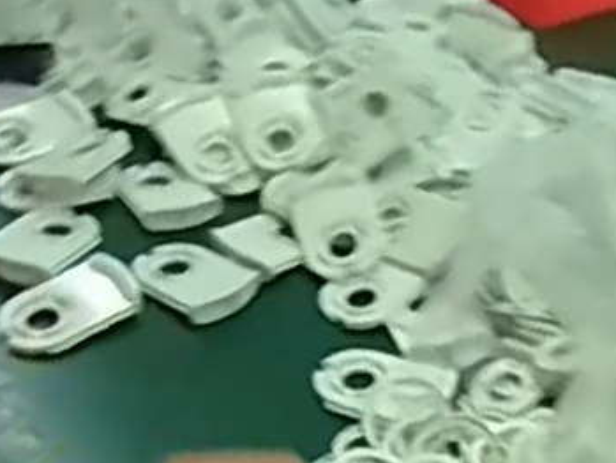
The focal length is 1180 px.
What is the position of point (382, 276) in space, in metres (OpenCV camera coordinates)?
(0.051, 0.031, 0.811)

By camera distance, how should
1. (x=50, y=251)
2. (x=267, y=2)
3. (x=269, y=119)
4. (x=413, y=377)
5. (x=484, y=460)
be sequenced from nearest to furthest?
(x=484, y=460), (x=413, y=377), (x=50, y=251), (x=269, y=119), (x=267, y=2)

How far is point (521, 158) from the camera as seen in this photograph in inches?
30.31

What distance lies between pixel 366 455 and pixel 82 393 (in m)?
0.182

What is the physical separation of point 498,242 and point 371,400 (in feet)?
0.445

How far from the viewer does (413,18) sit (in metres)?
1.085

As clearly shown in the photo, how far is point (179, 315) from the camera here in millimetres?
782

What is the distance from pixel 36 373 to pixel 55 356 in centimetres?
2.0

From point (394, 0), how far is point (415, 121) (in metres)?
0.230

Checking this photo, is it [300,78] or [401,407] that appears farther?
[300,78]

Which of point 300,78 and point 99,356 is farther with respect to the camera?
point 300,78

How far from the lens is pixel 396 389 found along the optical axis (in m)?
0.718

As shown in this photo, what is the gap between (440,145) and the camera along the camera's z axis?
2.858 ft

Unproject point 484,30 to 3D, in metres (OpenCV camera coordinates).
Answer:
(0.164, -0.187, 1.090)

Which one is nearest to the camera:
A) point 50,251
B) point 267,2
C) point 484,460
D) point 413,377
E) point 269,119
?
point 484,460

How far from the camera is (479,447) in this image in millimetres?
668

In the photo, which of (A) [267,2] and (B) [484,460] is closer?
(B) [484,460]

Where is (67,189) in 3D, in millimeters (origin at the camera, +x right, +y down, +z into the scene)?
(-171, -30, 872)

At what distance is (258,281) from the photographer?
804 millimetres

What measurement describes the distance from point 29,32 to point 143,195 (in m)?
0.231

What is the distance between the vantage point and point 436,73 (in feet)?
3.101

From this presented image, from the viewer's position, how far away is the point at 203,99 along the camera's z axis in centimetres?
95.1

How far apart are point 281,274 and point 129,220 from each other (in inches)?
5.13
